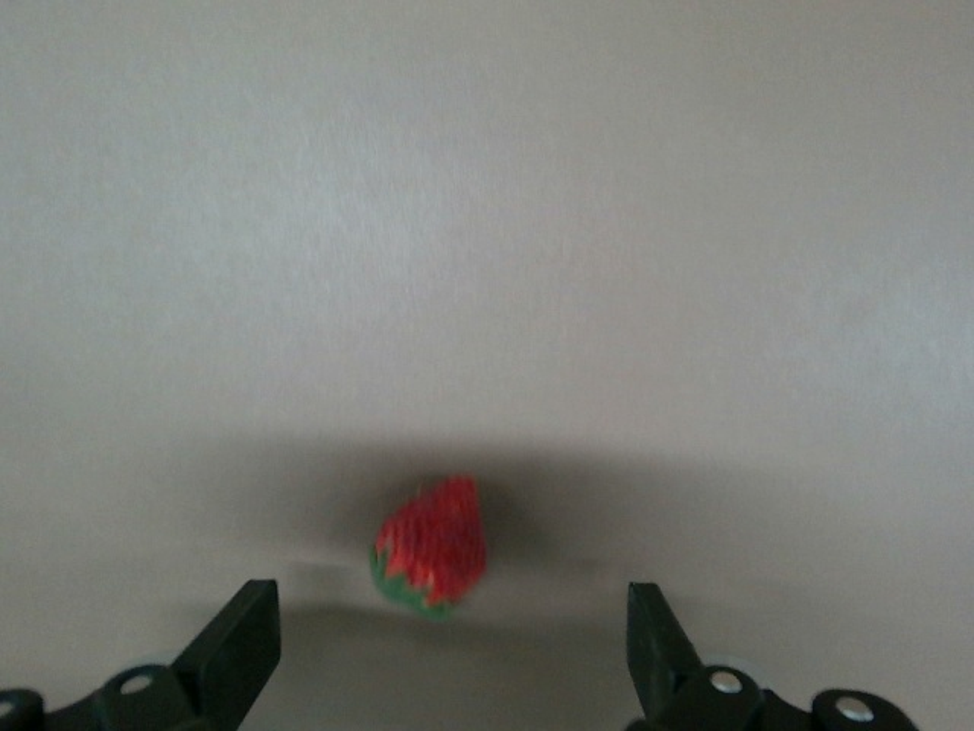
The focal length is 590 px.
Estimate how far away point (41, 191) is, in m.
0.167
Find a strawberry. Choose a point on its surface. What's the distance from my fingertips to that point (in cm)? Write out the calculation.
Where the fingertips would meet: at (454, 595), depth ~ 16.4 cm
Strawberry: at (428, 552), depth ~ 16.0 cm
Ahead = object depth - fingertip depth = 16.0 - 16.4 = -0.4 cm
Right of the fingertips ~ -0.7 cm
Down from the fingertips ~ -1.3 cm
Total distance = sqrt(ahead**2 + right**2 + down**2) = sqrt((-0.4)**2 + (-0.7)**2 + (-1.3)**2) = 1.5 cm
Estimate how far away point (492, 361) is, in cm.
18.1
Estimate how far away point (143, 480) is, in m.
0.172
